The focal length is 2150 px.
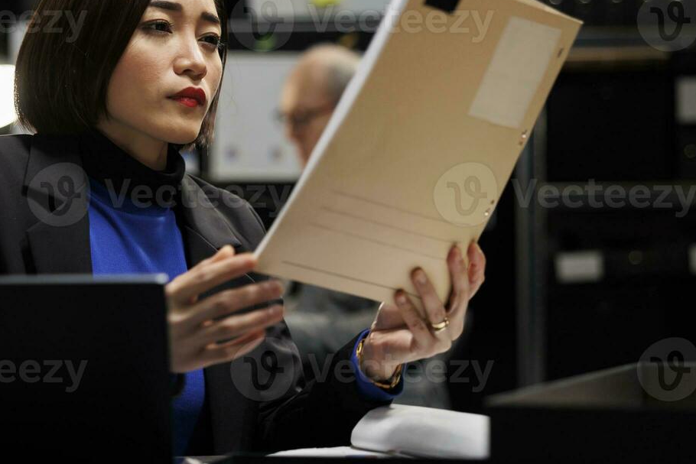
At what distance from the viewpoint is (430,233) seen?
6.87 ft

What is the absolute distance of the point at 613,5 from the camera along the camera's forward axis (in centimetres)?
629

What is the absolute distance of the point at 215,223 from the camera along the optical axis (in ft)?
10.0

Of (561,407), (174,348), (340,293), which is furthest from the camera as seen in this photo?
(340,293)

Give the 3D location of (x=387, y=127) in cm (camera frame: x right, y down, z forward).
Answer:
(3, -9, 181)

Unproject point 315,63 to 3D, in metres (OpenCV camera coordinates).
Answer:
(-0.09, -0.45, 5.76)

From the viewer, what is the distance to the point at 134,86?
2.83m

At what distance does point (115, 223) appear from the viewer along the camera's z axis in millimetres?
2888

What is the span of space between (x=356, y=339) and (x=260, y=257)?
0.81 meters

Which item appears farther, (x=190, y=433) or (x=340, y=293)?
(x=340, y=293)

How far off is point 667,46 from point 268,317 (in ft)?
15.1

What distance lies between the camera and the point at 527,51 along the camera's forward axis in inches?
75.5

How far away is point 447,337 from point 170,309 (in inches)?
28.0

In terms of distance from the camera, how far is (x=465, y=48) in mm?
1804

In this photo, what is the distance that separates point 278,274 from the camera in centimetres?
191

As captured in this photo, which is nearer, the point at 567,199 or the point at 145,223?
the point at 145,223

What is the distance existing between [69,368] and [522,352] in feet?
16.1

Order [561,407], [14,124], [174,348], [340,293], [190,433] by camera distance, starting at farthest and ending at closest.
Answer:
[14,124]
[340,293]
[190,433]
[174,348]
[561,407]

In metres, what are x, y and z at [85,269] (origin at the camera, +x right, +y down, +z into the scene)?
(-0.32, 0.05, 2.65)

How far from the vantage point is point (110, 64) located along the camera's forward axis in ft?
9.25

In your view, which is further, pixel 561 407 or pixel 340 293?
pixel 340 293

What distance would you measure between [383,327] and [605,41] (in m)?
3.86

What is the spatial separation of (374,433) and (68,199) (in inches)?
31.5
